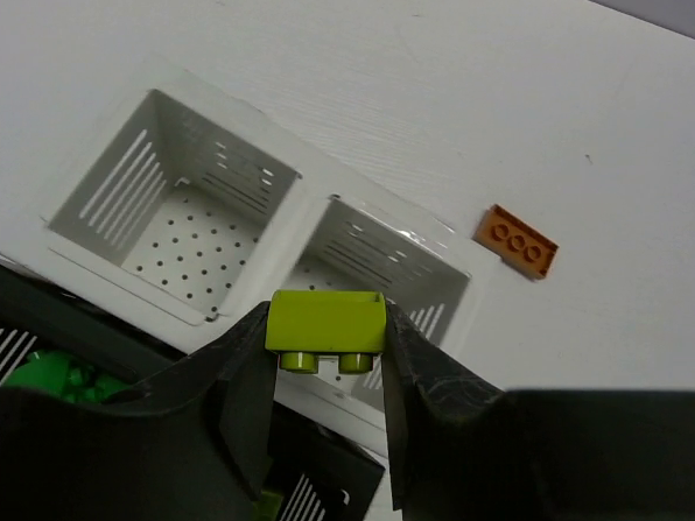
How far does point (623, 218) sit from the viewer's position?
403mm

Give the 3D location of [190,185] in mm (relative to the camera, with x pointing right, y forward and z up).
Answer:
(-103, 299, 49)

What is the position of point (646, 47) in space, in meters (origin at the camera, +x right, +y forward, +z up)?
(0.297, 0.450, 0.211)

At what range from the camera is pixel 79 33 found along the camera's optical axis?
32.8 centimetres

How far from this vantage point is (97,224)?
0.712ft

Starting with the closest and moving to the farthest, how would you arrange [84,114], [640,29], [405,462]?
[405,462]
[84,114]
[640,29]

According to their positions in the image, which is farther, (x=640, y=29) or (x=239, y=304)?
(x=640, y=29)

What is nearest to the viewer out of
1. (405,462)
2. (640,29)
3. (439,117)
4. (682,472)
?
(682,472)

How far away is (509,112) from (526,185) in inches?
2.66

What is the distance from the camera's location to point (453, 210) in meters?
0.37

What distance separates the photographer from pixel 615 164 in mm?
413

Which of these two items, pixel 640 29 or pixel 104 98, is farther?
pixel 640 29

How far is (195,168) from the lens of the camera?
0.877ft

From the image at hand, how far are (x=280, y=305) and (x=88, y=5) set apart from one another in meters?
0.34

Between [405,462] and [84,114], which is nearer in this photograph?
[405,462]

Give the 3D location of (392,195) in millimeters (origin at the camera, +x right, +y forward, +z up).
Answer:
(21, 214, 30)

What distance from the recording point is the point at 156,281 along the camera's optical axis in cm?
28.2

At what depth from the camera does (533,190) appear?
1.271ft

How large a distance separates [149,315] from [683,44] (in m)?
0.56

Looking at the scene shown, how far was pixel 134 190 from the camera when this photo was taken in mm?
239

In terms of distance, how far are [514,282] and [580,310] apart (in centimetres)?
6.3

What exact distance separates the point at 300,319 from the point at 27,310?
0.389 ft

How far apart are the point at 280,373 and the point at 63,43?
0.30m
